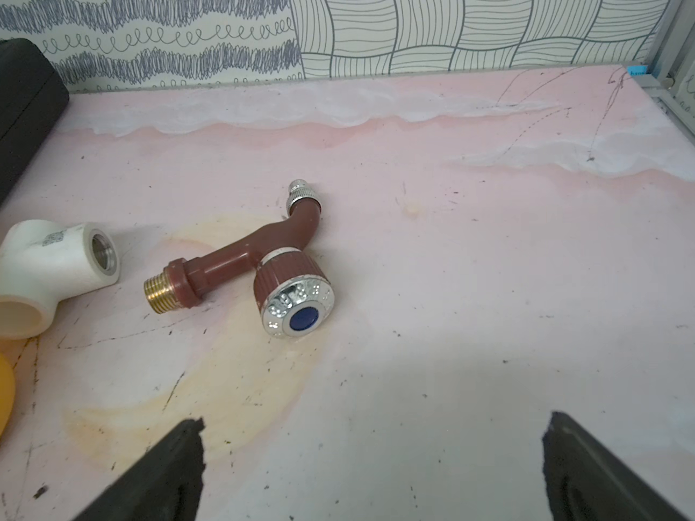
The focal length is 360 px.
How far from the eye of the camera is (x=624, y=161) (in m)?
0.253

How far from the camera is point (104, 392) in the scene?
20.0 centimetres

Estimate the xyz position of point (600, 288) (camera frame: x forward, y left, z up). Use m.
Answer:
(0.198, -0.144, -0.014)

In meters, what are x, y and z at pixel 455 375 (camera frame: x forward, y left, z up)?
(0.182, -0.054, -0.052)

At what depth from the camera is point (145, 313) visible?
0.225 meters

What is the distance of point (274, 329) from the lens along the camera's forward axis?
0.184 metres

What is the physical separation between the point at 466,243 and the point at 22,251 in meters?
0.257

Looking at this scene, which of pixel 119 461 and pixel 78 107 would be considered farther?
pixel 78 107

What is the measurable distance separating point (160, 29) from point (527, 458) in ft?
1.546

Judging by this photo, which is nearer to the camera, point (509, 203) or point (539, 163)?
point (509, 203)

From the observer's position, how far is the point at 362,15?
35.5 centimetres

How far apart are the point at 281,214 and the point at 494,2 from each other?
297 mm

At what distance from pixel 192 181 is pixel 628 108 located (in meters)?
0.372

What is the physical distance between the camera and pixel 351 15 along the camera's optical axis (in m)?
0.356

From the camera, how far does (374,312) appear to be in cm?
20.7

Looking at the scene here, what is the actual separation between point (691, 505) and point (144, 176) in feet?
1.228

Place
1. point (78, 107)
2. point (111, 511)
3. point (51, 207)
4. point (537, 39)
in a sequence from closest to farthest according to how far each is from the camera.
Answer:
1. point (111, 511)
2. point (51, 207)
3. point (537, 39)
4. point (78, 107)

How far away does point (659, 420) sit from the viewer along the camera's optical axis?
159 millimetres

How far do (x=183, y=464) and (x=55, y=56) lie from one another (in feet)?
1.653

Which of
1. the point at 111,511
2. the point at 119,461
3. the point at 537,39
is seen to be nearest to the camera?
the point at 111,511

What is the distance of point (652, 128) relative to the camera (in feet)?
0.887

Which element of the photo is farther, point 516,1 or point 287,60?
point 287,60

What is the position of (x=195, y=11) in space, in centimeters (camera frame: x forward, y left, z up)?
(36.4, 15.6, 24.1)
